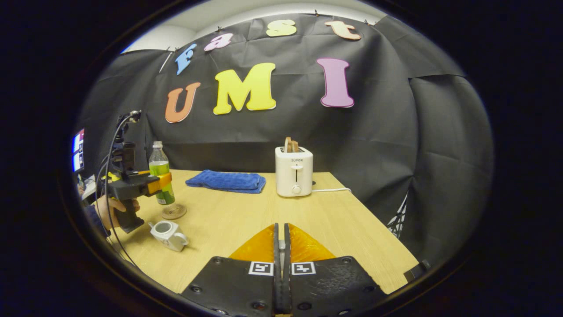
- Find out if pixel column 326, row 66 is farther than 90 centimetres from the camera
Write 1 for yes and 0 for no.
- 0
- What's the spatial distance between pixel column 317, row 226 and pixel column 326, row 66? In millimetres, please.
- I get 724 millimetres.
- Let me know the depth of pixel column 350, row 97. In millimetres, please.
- About 505 millimetres from the camera.
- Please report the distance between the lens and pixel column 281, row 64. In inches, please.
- Maybe 21.0 inches.
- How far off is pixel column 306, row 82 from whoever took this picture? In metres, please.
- It's about 0.534 metres away.
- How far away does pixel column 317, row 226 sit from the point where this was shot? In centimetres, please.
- It's about 32.1 centimetres away.
